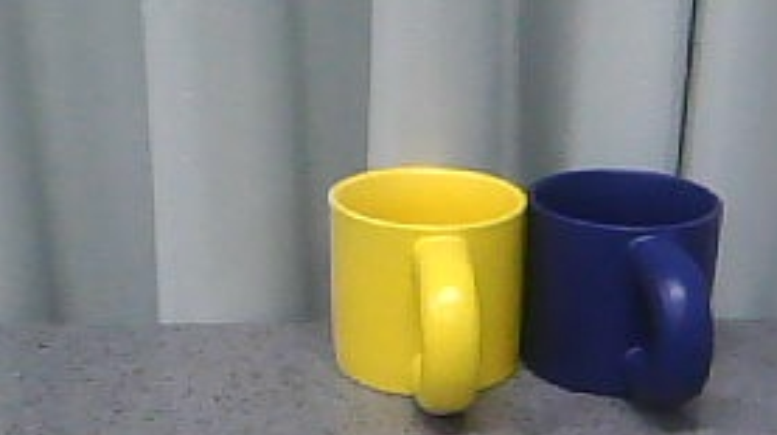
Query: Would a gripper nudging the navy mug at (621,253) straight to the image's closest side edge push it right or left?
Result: Right
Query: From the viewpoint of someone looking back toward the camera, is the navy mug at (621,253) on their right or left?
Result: Left
